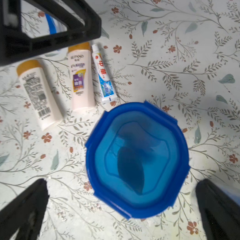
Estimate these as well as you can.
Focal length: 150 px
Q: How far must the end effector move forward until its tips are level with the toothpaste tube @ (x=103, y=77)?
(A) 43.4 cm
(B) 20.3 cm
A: B
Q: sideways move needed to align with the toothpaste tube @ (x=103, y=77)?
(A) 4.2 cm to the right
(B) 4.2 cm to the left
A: B
